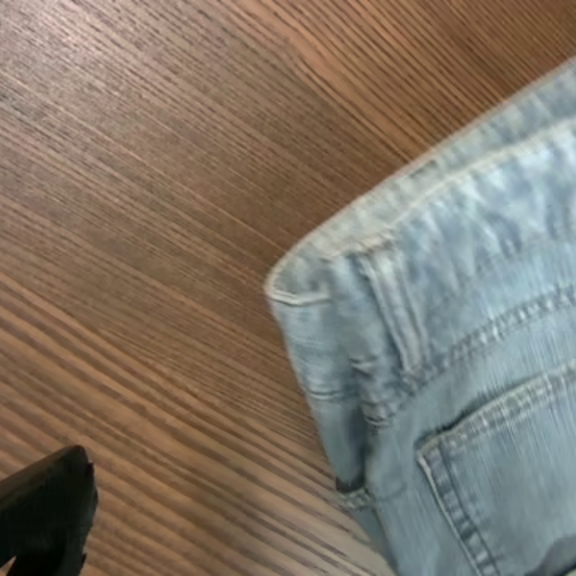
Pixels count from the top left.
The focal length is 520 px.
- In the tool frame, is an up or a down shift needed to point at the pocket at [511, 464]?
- It's down in the gripper's frame.
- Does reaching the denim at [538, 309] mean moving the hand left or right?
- From what I can see, right.
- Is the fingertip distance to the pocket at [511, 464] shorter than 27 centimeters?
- Yes
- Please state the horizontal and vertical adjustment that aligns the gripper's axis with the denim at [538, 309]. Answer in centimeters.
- Move the gripper 7.8 centimeters right and 2.9 centimeters down.
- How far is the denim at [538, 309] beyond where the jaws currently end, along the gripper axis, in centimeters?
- 11.7 centimeters along the approach axis.
